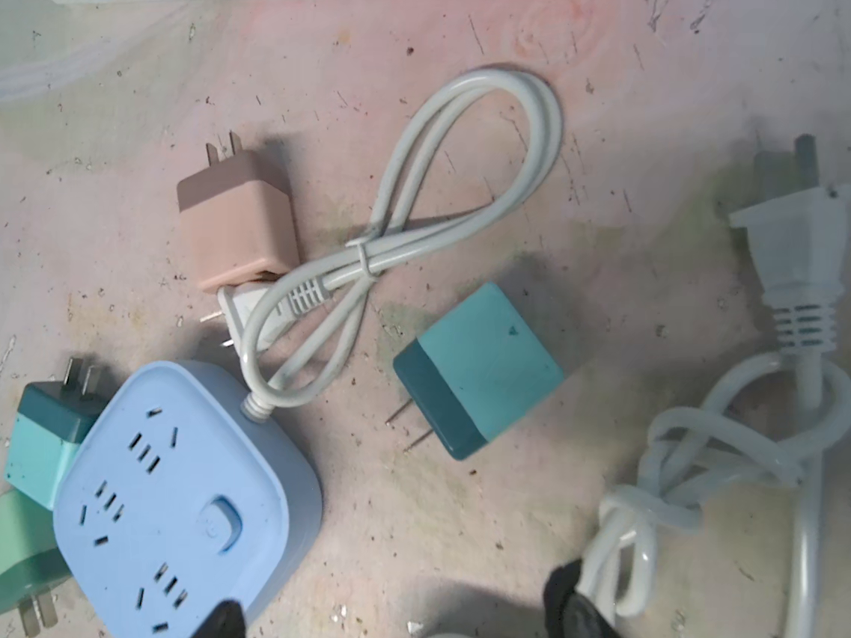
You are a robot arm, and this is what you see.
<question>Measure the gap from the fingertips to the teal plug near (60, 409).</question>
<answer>Measured at the fingertips, my distance to the teal plug near (60, 409) is 0.203 m.</answer>
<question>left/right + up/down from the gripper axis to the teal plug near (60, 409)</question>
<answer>To center the teal plug near (60, 409) on the tool axis, the gripper moves 0.152 m to the left and 0.045 m down.</answer>
